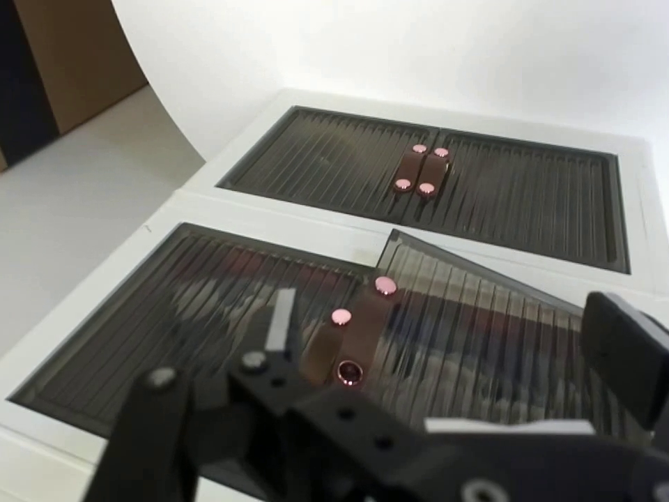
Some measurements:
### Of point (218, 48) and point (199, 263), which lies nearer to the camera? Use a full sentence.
Of point (218, 48) and point (199, 263), the shallower in depth is point (199, 263).

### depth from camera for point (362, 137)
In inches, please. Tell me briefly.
The photo places point (362, 137) at a depth of 23.7 in.

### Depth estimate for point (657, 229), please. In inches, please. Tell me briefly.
The distance from the camera to point (657, 229) is 18.0 in.

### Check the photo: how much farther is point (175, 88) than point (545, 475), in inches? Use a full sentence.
With point (545, 475) set to zero depth, point (175, 88) sits at 28.1 in.

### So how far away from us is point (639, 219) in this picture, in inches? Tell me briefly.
The depth at point (639, 219) is 18.4 in.

